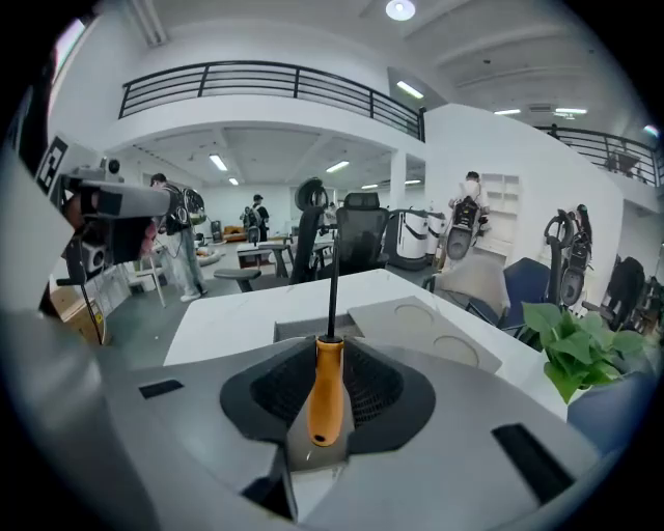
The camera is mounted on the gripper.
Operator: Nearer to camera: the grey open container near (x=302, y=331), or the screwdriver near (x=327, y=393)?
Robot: screwdriver
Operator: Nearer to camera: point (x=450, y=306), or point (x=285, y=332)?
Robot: point (x=285, y=332)
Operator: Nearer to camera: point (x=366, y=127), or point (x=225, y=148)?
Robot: point (x=366, y=127)
